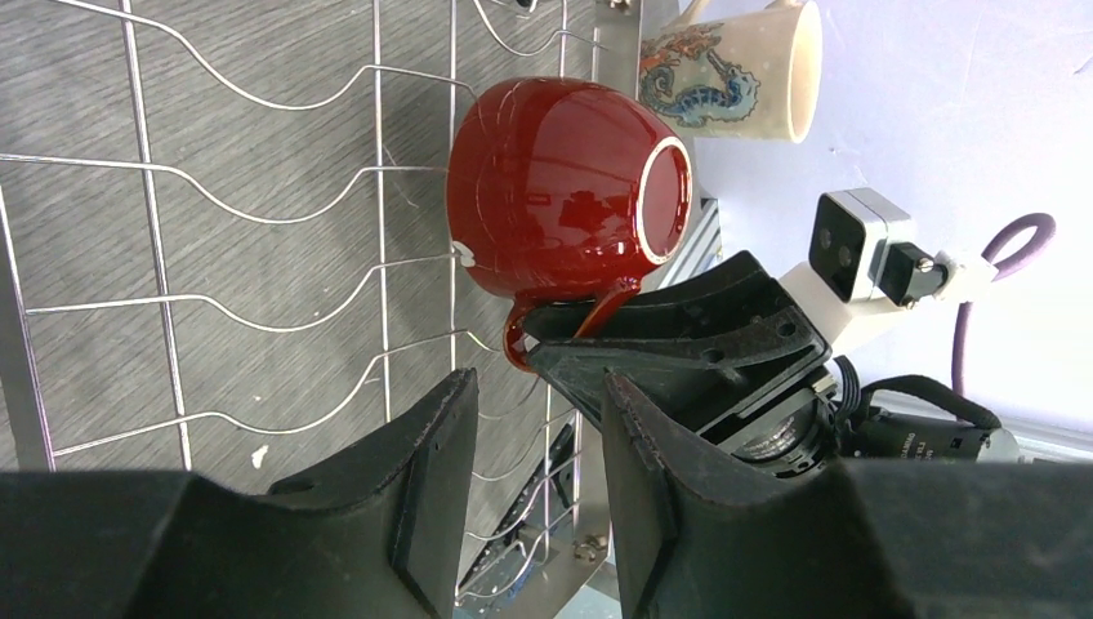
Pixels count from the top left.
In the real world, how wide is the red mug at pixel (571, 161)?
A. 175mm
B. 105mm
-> B. 105mm
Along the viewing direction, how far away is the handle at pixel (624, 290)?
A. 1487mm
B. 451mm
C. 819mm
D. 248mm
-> D. 248mm
